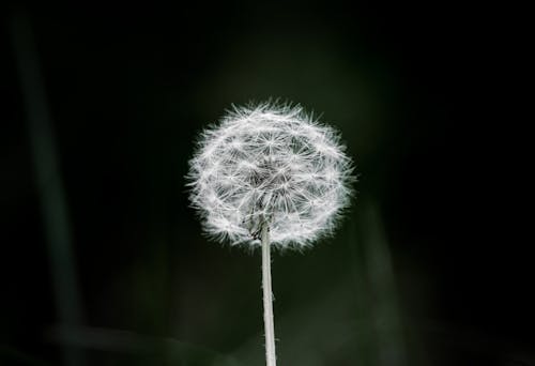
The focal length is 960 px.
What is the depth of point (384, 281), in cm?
31.8
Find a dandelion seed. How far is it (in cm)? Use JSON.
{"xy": [269, 176], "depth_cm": 24.5}
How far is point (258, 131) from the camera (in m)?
0.254
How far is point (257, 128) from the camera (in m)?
0.254
